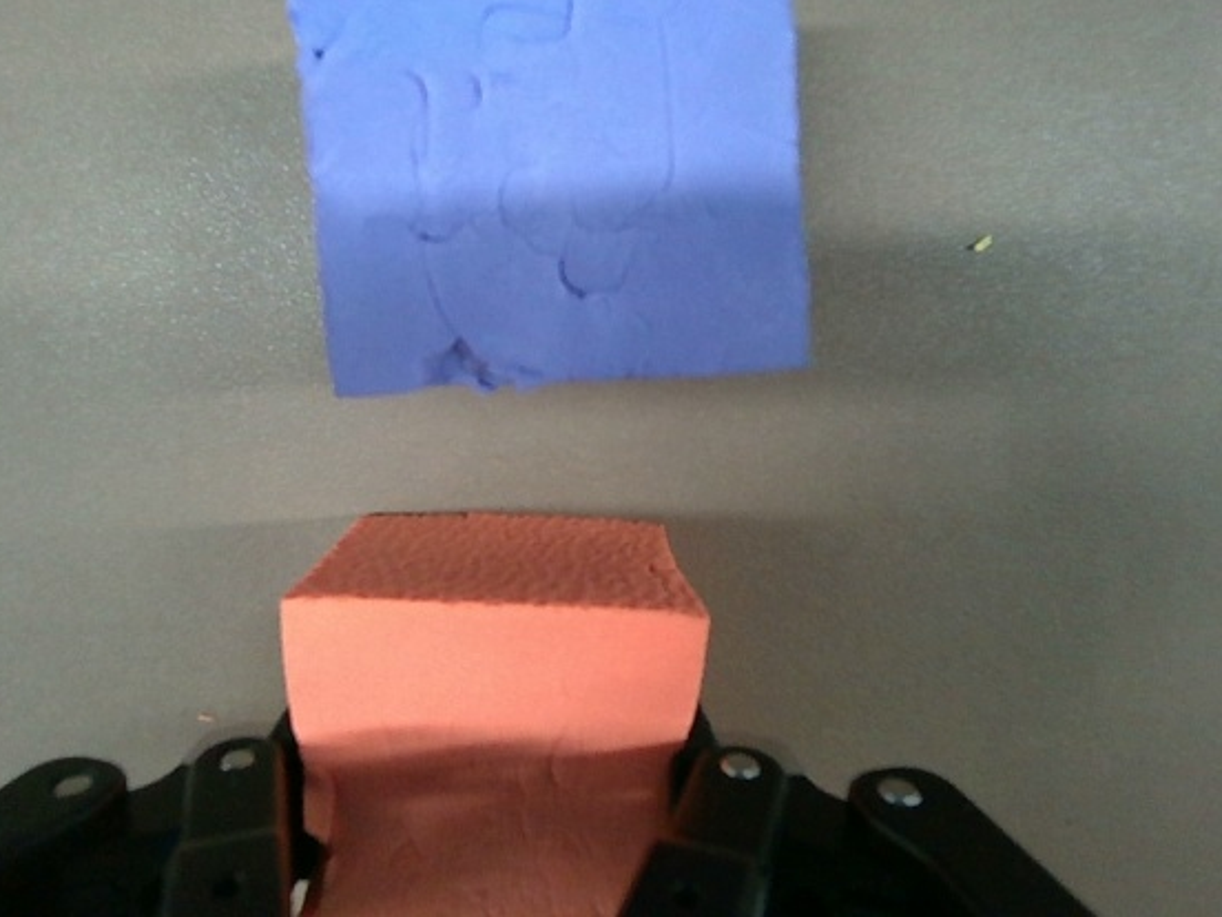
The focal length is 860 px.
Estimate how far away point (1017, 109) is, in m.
0.159
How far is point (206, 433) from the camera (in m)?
0.171
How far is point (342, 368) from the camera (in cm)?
10.7
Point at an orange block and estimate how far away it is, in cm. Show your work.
Location: (494, 672)
Edge pixels: (293, 715), (691, 715)
Apparent span = 691 - 293 = 398 px
Actual span ≈ 5.7 cm
Depth = focal length × actual span / apparent span = 860 × 5.7 / 398 = 12.3 cm
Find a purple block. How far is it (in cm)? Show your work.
Location: (547, 85)
Edge pixels: (311, 162), (794, 121)
Apparent span = √((794 - 311)² + (162 - 121)²) = 485 px
Actual span ≈ 5.8 cm
Depth = focal length × actual span / apparent span = 860 × 5.8 / 485 = 10.3 cm
